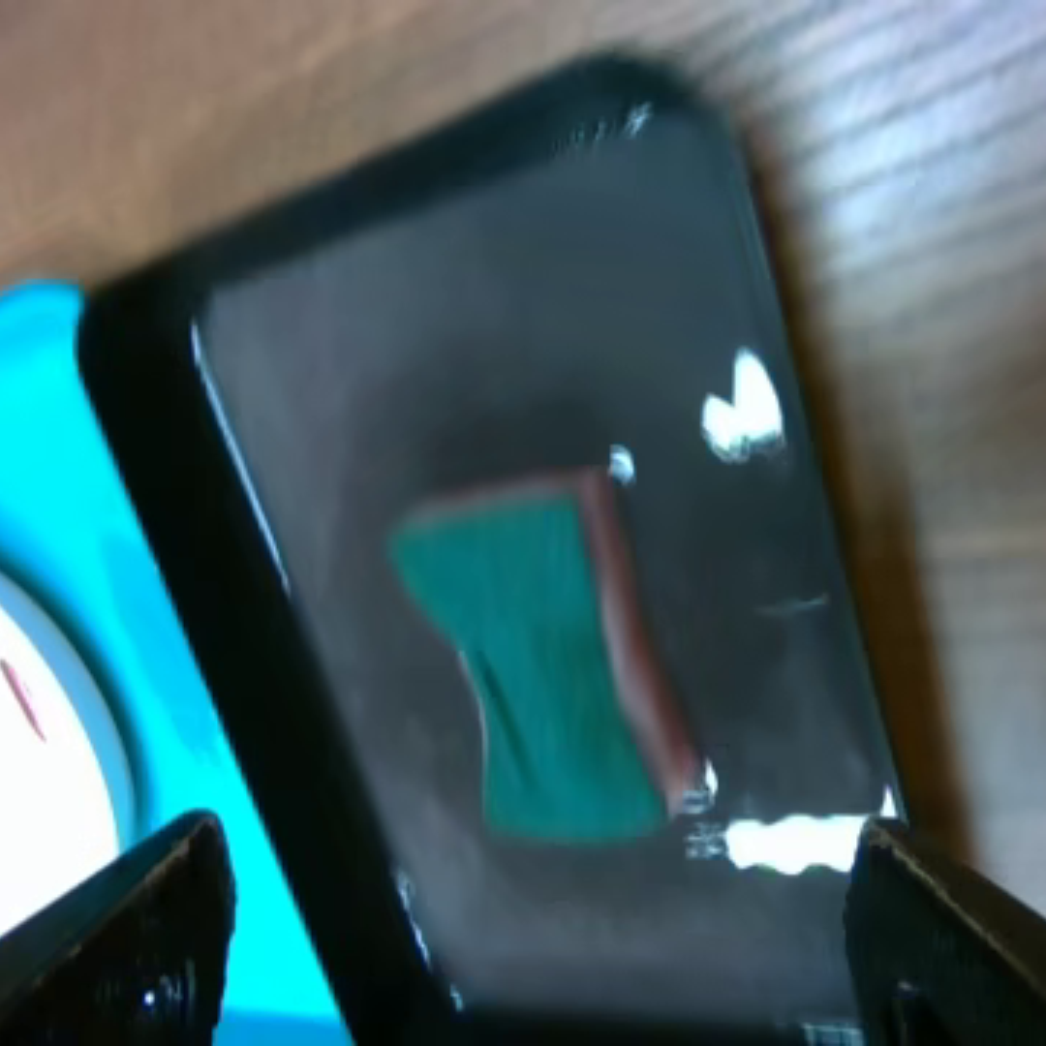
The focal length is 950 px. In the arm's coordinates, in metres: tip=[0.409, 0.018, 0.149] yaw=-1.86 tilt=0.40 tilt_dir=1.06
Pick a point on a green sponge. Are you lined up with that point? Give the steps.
Green sponge: pixel (495, 565)
Going straight down, the gripper lands at: (778, 471)
Offset right in the image ≈ -0.076 m
Offset up in the image ≈ -0.037 m
Image right, in the arm's axes = (cos(yaw), sin(yaw)) = (cos(-1.86), sin(-1.86)) = (-0.285, -0.958)
Image up, in the arm's axes = (-sin(yaw), cos(yaw)) = (0.958, -0.285)
Move = offset right × image right + offset up × image up = -0.076 × (-0.285, -0.958) + (-0.037) × (0.958, -0.285) = (-0.014, 0.083) m
Target = tip + move = (0.409, 0.018) + (-0.014, 0.083) = (0.395, 0.101) m
Length of the move = √((-0.014)² + 0.083²) = 0.084 m
Lined up (within 0.02 m)? 0.084 ≥ 0.02, so no
